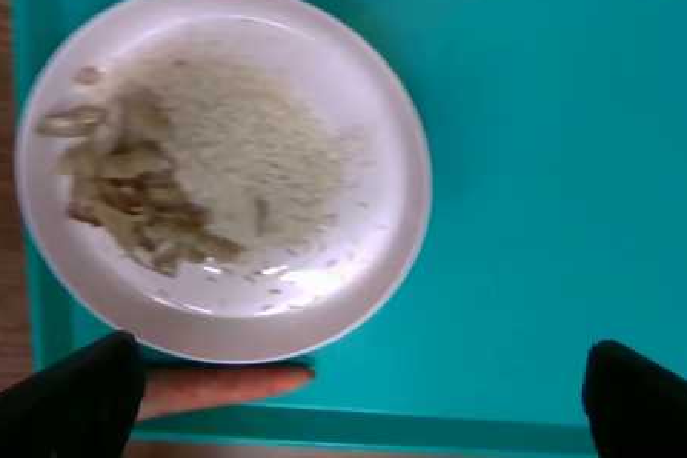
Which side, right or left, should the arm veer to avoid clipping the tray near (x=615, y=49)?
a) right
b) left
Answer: b) left
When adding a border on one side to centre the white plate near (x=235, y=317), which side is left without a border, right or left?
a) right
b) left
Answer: a) right
